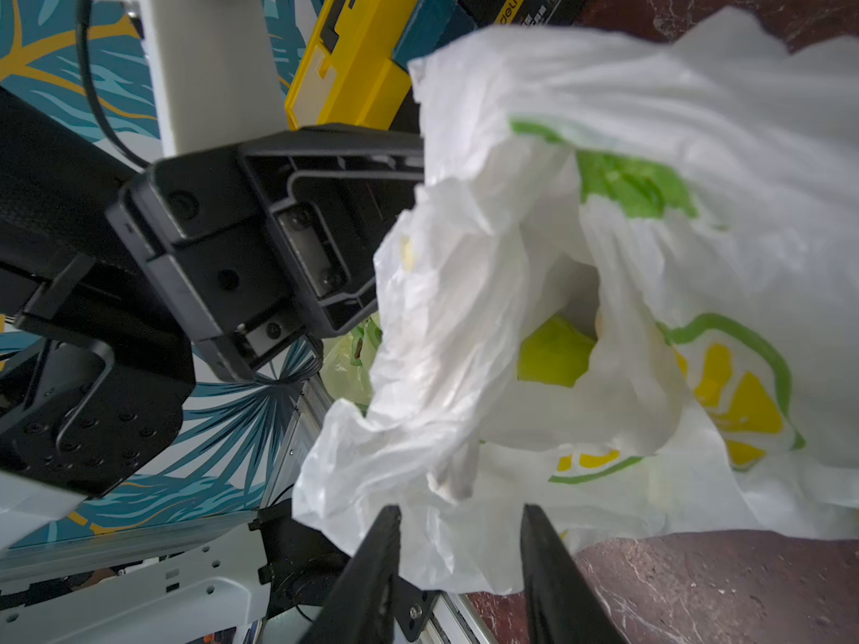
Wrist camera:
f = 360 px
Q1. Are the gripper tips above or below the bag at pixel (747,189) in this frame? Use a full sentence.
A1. In the frame, the gripper tips are below the bag at pixel (747,189).

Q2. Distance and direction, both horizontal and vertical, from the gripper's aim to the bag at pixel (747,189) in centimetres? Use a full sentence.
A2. The planar move that aligns the end effector with the bag at pixel (747,189) is 4 centimetres right and 8 centimetres up.

